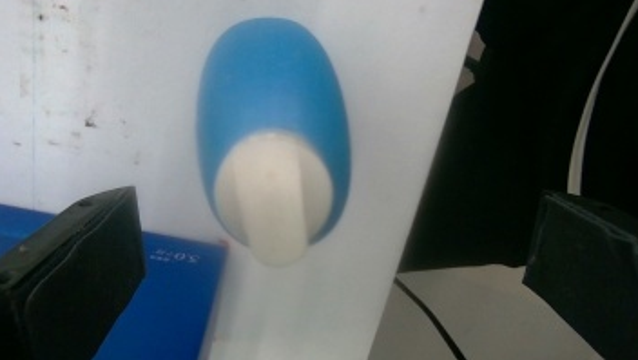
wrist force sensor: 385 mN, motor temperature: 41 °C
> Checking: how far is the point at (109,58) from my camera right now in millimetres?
263
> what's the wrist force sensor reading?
the wrist force sensor reads 385 mN.
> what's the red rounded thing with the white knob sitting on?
it's actually blue, not red, and it's on a whitish surface.
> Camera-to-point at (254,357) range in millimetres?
354
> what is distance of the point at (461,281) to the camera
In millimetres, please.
1086
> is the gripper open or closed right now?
it's open, with a wide gap between the two jaws.
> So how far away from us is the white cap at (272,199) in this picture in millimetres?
101
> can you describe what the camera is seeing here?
a rounded blue object with a white knob-like part sits on a whitish surface with some dark specks. a flat blue item with small pale print is at the lower left, and dark gripper jaws poke in from both sides. the right side is mostly dark, with a pale cord or strip near the top and a thin black cable lower down.
